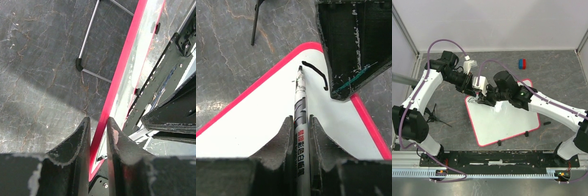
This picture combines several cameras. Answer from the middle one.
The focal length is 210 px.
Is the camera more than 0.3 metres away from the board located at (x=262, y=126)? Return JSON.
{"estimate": false}
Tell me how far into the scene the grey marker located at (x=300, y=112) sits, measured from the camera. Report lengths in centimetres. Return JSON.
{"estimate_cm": 14}
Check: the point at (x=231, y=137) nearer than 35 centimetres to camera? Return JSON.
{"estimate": true}
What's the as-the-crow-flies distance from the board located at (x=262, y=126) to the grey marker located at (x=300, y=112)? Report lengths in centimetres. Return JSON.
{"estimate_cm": 9}
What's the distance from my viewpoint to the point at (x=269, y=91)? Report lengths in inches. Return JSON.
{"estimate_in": 8}
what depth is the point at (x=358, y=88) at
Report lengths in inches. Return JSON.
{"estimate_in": 6}
